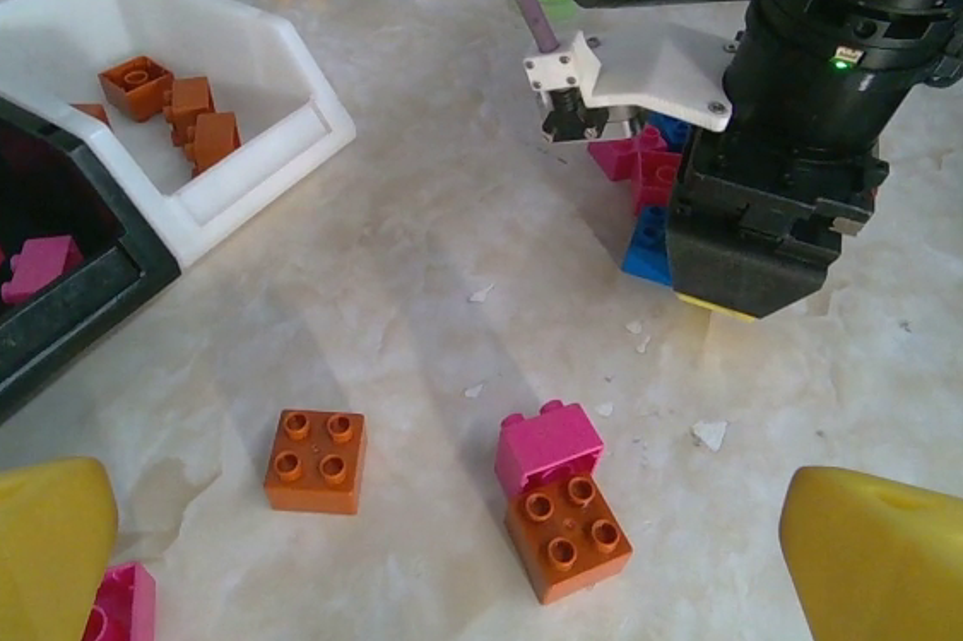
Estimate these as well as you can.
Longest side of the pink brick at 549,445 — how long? Approximately 3.6 centimetres.
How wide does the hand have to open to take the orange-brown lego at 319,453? Approximately 3.2 centimetres.
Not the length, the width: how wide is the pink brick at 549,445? Approximately 2.2 centimetres.
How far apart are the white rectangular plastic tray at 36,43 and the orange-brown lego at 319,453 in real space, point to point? Approximately 28.5 centimetres.
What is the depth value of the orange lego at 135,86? Approximately 39.4 centimetres.
